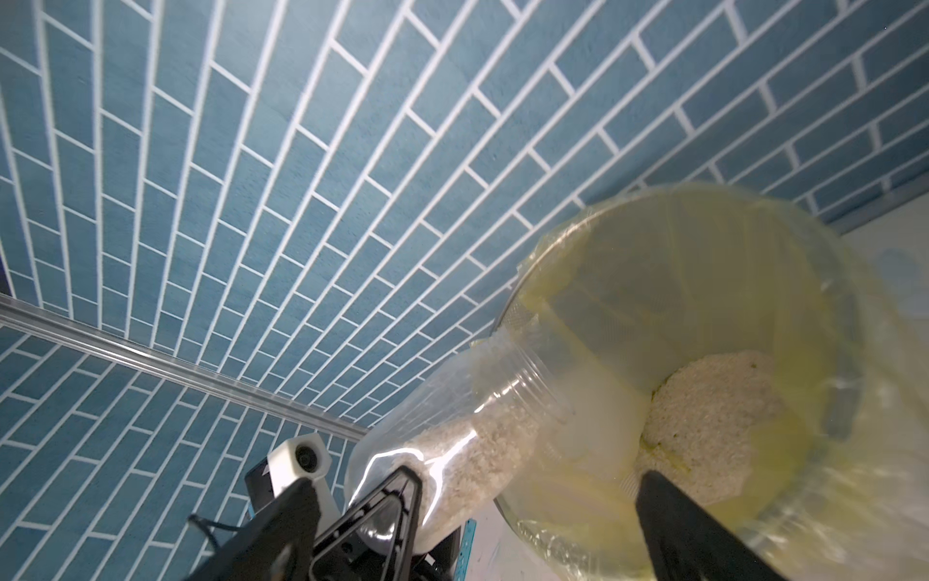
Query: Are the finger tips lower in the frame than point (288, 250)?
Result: Yes
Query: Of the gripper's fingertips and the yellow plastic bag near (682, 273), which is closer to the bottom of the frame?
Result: The gripper's fingertips
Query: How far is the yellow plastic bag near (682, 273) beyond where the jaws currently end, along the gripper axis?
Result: Around 236 mm
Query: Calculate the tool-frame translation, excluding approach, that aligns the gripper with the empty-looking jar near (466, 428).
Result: Left 3 mm and down 56 mm
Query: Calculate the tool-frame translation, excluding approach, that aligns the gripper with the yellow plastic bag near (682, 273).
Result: Right 206 mm and down 32 mm
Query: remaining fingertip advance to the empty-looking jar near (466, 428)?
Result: Around 74 mm
